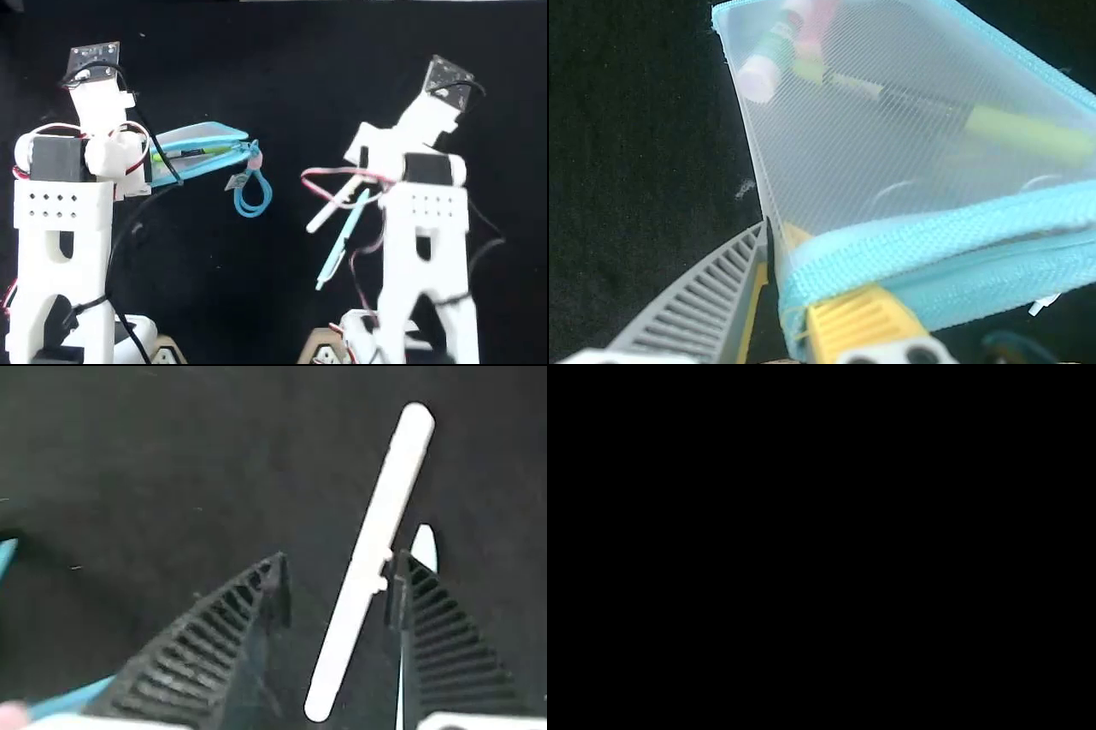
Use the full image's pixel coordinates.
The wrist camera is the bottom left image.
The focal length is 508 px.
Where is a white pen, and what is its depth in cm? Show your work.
Position in the image: (376, 554)
Opposite edges: (319, 721), (423, 406)
Span in the image = sqrt((423 - 319)^2 + (721 - 406)^2) = 332 px
Physical span ≈ 15.1 cm
Depth = focal length * physical span / span in the image = 508 * 15.1 / 332 = 23.1 cm
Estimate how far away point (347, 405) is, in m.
0.236
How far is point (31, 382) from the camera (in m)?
0.284
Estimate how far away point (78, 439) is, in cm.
27.6
